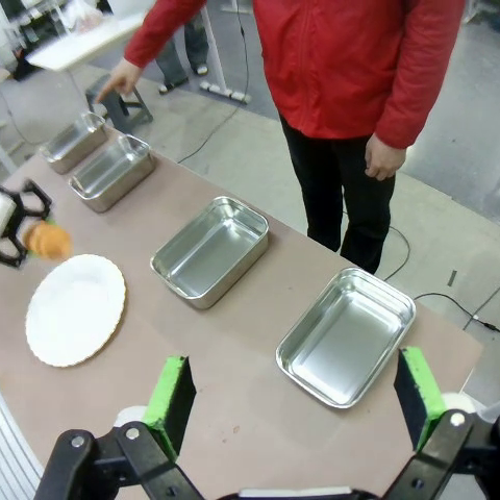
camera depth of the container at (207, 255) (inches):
25.6
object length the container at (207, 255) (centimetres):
19.1
